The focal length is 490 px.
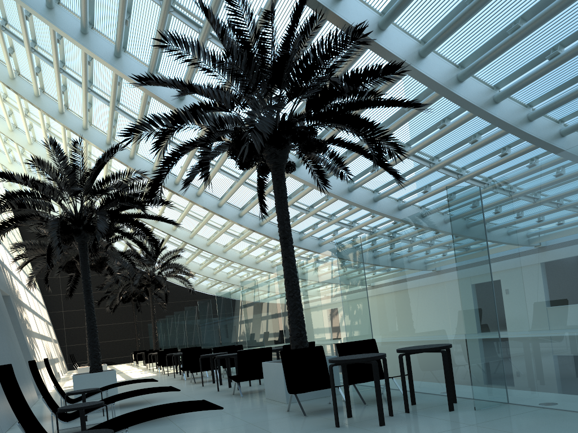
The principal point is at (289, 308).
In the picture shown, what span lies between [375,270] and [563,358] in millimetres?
3608

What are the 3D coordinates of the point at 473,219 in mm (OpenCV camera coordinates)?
(2219, -1062, 5906)

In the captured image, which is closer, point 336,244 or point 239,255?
point 336,244

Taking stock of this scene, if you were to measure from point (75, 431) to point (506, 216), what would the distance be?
22.1 feet

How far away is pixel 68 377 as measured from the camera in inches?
981

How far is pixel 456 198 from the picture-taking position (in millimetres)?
5833

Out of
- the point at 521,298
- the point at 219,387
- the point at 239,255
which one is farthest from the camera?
the point at 239,255

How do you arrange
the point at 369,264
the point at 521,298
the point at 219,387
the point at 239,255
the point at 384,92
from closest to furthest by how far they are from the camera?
the point at 521,298 → the point at 369,264 → the point at 384,92 → the point at 219,387 → the point at 239,255

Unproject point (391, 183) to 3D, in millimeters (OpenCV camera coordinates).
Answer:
(3208, -3902, 15412)

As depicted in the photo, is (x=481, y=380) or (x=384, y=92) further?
(x=384, y=92)

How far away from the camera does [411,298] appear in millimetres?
7419

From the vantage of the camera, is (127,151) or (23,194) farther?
(127,151)

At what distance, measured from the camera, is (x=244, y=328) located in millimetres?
15399

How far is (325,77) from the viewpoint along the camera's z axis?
6.85 metres

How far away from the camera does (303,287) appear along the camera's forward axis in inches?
433

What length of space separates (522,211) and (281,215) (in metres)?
4.25

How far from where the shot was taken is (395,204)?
53.5 feet

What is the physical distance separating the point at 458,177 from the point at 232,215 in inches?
389

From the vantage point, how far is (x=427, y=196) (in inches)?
590

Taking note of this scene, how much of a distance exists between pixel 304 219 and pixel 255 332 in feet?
22.5

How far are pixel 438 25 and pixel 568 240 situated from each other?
6.17 m

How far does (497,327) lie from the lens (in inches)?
232

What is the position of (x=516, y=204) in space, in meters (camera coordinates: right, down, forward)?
(2.55, -1.16, 5.51)
